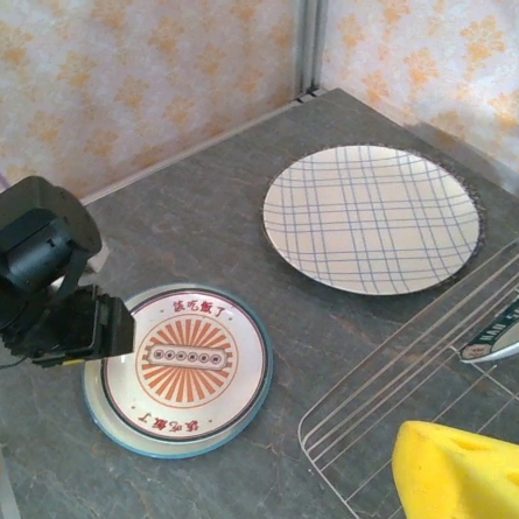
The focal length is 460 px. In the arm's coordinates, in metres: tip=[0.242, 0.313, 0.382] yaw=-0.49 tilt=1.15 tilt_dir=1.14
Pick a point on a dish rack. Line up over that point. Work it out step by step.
Dish rack: at (413, 378)
Going straight down, the gripper lands: below the image
Error right in the image ≈ 0.182 m
Error up in the image ≈ 0.180 m
Image right, in the arm's axes = (cos(yaw), sin(yaw)) = (cos(-0.49), sin(-0.49)) = (0.882, -0.471)
Image up, in the arm's axes = (-sin(yaw), cos(yaw)) = (0.471, 0.882)
Move = error right · image right + error up · image up = 0.182 · (0.882, -0.471) + 0.180 · (0.471, 0.882) = (0.245, 0.073) m
Target = tip + move = (0.242, 0.313) + (0.245, 0.073) = (0.487, 0.386) m
Length of the move = √(0.245² + 0.073²) = 0.256 m
Already lined up (within 0.02 m)? 0.256 ≥ 0.02, so no
